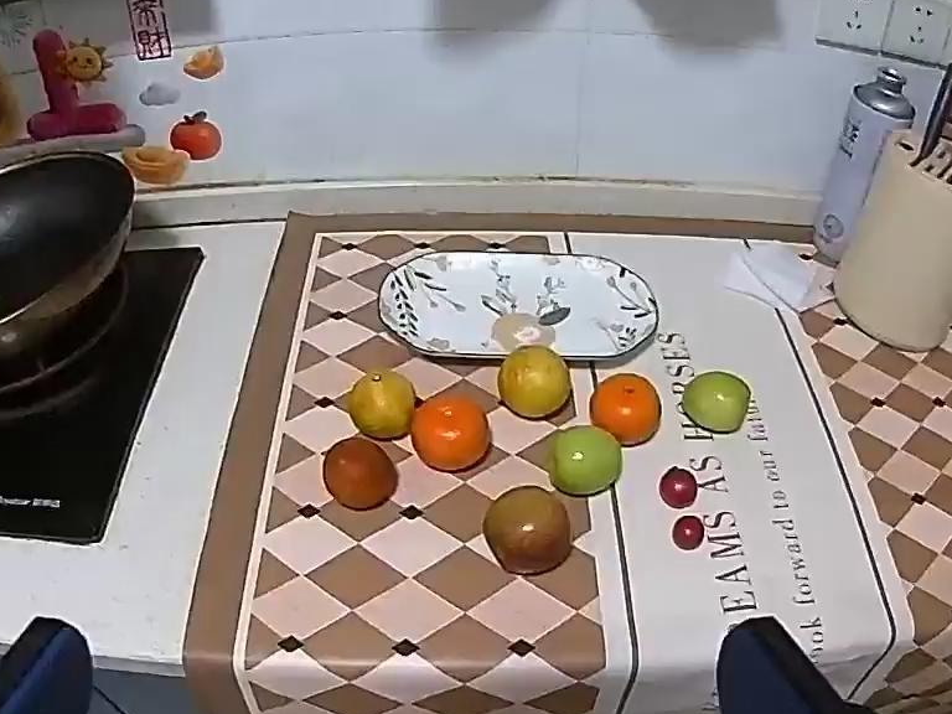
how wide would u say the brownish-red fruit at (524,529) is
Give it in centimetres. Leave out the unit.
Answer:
6.3
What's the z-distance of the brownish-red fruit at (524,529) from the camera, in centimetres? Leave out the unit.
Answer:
53.4
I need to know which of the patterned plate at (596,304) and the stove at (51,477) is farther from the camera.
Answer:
patterned plate
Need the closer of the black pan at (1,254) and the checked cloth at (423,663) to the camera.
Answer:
checked cloth
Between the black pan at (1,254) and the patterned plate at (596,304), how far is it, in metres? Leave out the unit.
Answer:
0.653
